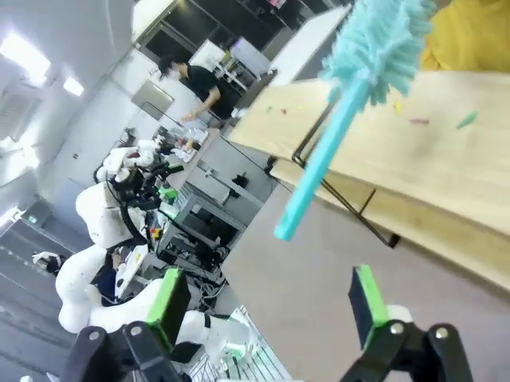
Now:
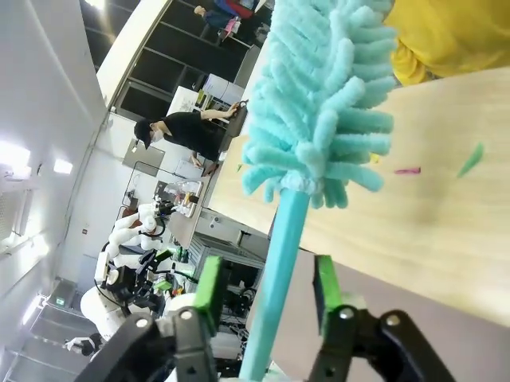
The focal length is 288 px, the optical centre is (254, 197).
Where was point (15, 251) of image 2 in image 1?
[7, 155]
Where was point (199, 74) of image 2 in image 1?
[230, 36]
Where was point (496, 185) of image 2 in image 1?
[480, 137]
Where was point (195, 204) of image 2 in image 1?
[196, 151]
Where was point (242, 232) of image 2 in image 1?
[230, 193]
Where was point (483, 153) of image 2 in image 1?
[474, 118]
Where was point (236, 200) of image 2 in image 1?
[260, 133]
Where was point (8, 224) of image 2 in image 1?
[8, 126]
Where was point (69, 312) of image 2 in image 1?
[39, 231]
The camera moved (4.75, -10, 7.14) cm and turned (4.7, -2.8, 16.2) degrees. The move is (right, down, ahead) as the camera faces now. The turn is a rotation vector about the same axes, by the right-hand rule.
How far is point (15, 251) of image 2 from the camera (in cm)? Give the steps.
In image 1: (7, 155)
Lens distortion: too large to triangulate
Depth by eye ≈ 246.8 cm
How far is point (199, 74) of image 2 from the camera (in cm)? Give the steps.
In image 1: (230, 36)
Lens distortion: too large to triangulate
Depth by eye ≈ 542.0 cm
